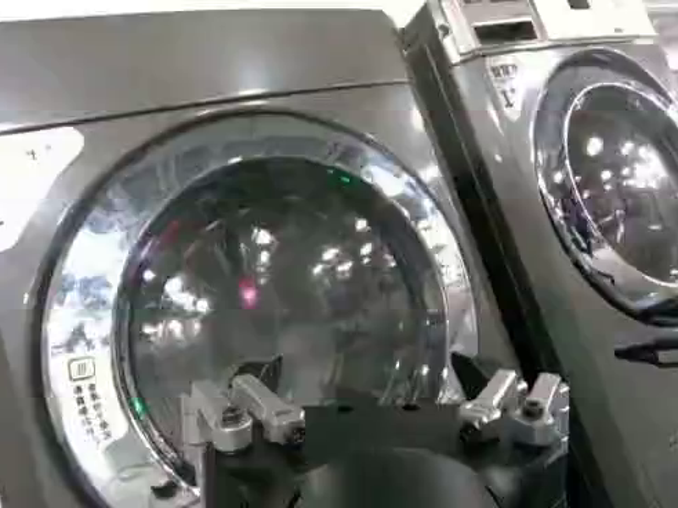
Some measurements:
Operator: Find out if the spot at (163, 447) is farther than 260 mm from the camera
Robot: Yes
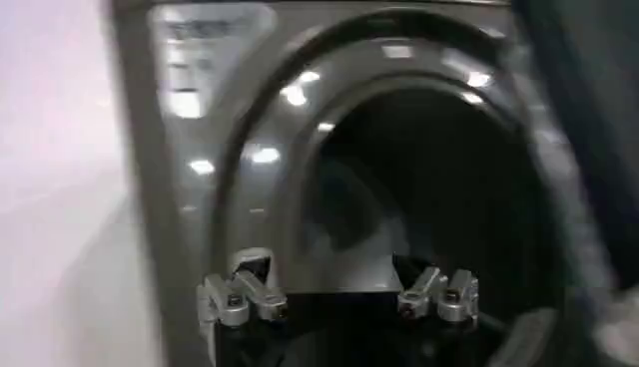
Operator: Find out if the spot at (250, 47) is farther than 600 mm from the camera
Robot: No
